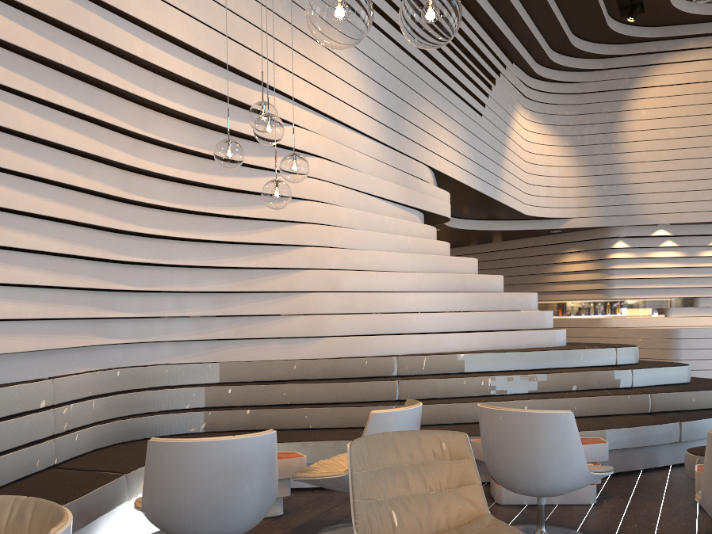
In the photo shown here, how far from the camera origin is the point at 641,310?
43.9 feet

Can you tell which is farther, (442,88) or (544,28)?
(544,28)

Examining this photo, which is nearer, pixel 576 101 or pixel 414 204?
pixel 414 204

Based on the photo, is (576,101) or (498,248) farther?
(498,248)

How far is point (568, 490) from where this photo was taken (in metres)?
3.55

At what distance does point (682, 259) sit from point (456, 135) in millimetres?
6259

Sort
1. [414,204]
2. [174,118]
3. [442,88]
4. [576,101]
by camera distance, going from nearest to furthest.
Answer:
[174,118] → [414,204] → [442,88] → [576,101]

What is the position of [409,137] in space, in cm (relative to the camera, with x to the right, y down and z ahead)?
(55, -133, 741)

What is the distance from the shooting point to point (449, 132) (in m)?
8.56

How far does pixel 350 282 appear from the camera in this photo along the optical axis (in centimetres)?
576

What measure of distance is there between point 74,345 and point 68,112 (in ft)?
4.60

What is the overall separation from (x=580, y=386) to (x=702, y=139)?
793 cm

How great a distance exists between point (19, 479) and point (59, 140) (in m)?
1.86

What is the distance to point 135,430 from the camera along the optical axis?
4.85m

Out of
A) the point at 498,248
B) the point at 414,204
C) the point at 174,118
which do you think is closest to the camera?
the point at 174,118

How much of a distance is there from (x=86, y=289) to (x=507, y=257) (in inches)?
445

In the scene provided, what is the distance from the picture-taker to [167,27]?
413 cm

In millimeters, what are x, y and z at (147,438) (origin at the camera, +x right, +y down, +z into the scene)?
(-1507, 1240, 4940)

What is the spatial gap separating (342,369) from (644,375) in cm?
277

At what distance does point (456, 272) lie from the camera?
6802 millimetres

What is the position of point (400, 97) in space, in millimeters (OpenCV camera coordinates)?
(439, -1695, 7221)

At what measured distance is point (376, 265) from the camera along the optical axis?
19.8 ft

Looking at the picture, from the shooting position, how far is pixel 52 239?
3.81 metres
